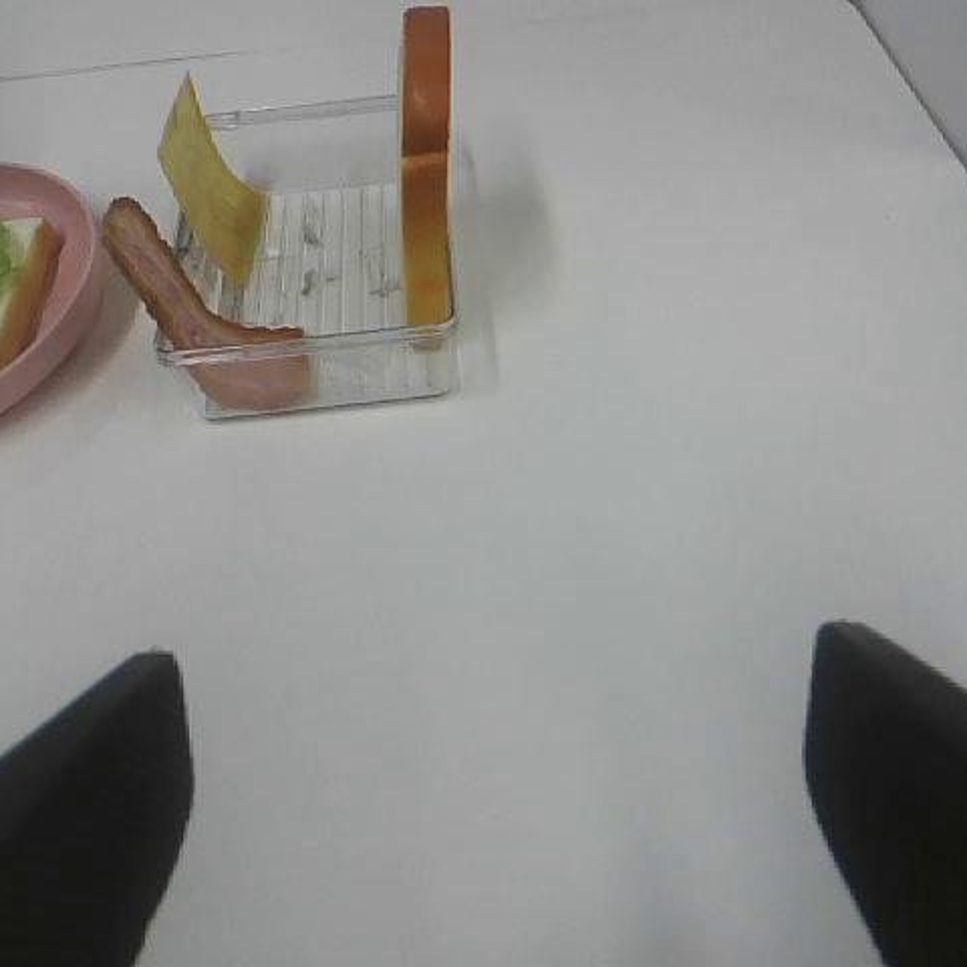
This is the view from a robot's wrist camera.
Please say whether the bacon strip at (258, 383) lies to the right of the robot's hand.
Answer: No.
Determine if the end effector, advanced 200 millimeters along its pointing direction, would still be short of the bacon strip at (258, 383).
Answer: Yes.
